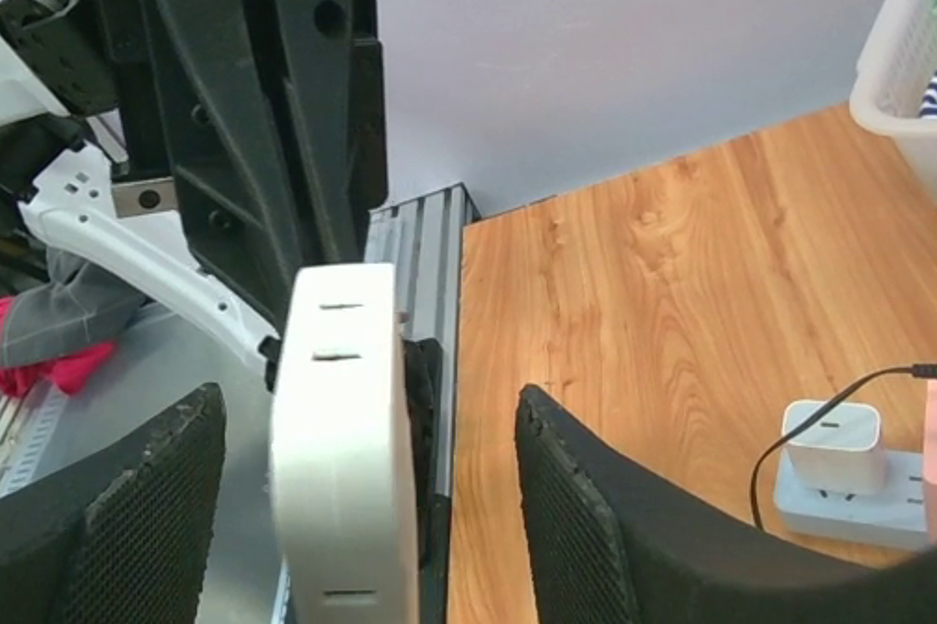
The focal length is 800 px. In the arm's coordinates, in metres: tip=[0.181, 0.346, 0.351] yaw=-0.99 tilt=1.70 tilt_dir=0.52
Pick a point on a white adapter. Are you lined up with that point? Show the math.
White adapter: at (341, 402)
Where the gripper would land, going straight down: (369, 398)
Error right in the picture ≈ 0.010 m (measured in the arm's xy plane; from this camera angle, the point appears left of the landing spot)
Error up in the picture ≈ -0.027 m
Picture right, in the arm's axes = (cos(yaw), sin(yaw)) = (cos(-0.99), sin(-0.99)) = (0.549, -0.836)
Picture up, in the arm's axes = (-sin(yaw), cos(yaw)) = (0.836, 0.549)
Move = error right × picture right + error up × picture up = 0.010 × (0.549, -0.836) + (-0.027) × (0.836, 0.549) = (-0.017, -0.023) m
Goal = tip + move = (0.181, 0.346) + (-0.017, -0.023) = (0.164, 0.323) m
Length of the move = √((-0.017)² + (-0.023)²) = 0.029 m
Lined up (within 0.02 m)? 0.029 ≥ 0.02, so no
